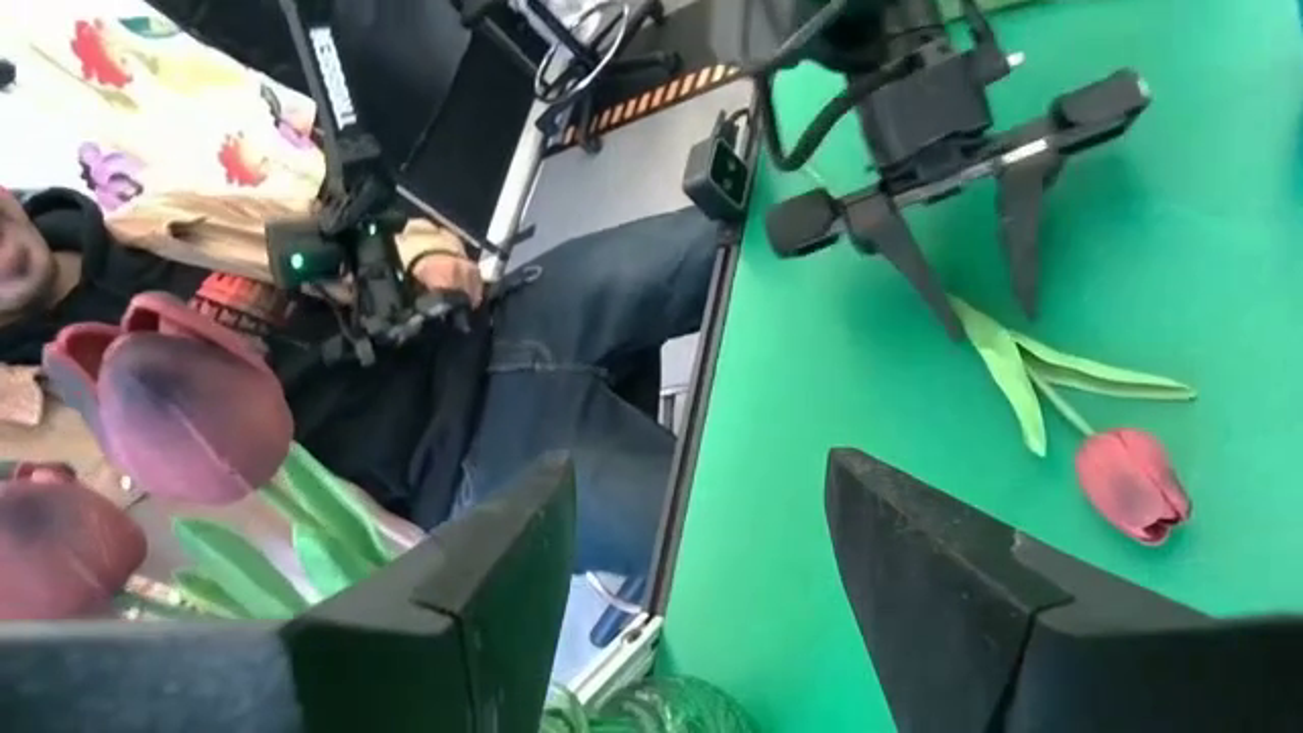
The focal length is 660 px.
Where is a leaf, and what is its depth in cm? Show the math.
Position in the image: (992, 343)
Endpoints: (976, 310), (1045, 439)
Size in pixels = sqrt((1045 - 976)**2 + (439 - 310)**2) = 146 px
Actual size ~ 8.0 cm
Depth = focal length * actual size / size in pixels = 660 * 8.0 / 146 = 36.2 cm
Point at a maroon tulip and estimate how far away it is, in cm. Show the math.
Position in the image: (1128, 479)
Endpoints: (1105, 433), (1160, 542)
Size in pixels = sqrt((1160 - 1105)**2 + (542 - 433)**2) = 122 px
Actual size ~ 4.8 cm
Depth = focal length * actual size / size in pixels = 660 * 4.8 / 122 = 26.0 cm
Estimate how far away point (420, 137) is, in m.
2.303
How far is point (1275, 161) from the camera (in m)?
0.311
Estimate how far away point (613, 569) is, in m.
0.686
